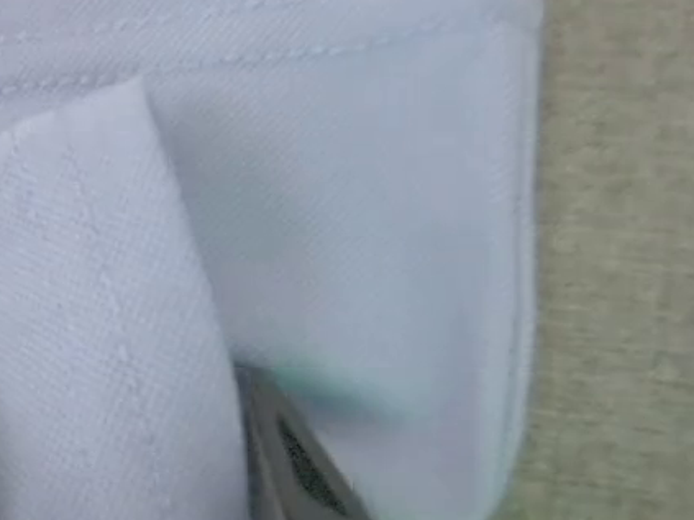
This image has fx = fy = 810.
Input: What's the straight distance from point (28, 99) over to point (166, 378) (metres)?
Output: Best guess: 0.046 m.
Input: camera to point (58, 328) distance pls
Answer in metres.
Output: I'd estimate 0.094 m.
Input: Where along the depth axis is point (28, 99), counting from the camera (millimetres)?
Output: That's 108 mm.
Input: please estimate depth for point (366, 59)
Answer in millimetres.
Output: That's 115 mm.
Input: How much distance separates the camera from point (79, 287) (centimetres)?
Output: The depth is 9.5 cm.
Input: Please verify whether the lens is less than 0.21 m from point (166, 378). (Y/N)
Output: Y.
